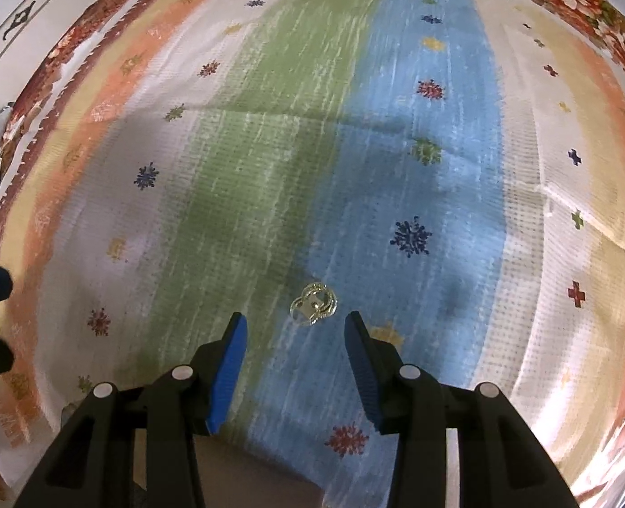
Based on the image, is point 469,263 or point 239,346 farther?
point 469,263

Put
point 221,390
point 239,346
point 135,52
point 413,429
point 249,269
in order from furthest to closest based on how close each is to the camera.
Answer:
1. point 135,52
2. point 249,269
3. point 239,346
4. point 221,390
5. point 413,429

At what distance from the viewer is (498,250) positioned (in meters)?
0.14

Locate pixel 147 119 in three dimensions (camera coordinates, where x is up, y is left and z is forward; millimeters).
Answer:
(119, 143, 190)

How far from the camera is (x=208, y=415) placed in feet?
0.21

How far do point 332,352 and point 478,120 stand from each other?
184mm

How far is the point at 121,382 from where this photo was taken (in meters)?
0.15

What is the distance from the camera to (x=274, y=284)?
15.3 cm

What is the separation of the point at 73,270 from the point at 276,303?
18.0 centimetres

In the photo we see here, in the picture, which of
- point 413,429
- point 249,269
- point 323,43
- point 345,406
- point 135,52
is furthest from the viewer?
point 135,52

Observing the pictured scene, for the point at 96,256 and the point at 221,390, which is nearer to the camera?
the point at 221,390

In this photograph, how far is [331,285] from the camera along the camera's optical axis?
149 mm

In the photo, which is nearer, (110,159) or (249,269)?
(249,269)

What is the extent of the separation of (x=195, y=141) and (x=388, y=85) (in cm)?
14.6

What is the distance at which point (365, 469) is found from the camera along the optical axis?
12.0cm

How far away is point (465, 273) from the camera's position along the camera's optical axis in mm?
139

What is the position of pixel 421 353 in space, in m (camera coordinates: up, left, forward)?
(-0.053, -0.059, 0.134)

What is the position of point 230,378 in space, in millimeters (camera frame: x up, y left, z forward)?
(-43, 28, 86)

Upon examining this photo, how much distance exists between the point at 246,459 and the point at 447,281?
0.16 metres

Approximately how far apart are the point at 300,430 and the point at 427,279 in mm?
110

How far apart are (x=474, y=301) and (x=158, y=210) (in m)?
0.21

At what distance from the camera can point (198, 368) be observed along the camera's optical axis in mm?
80

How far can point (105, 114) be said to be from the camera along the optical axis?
203 millimetres
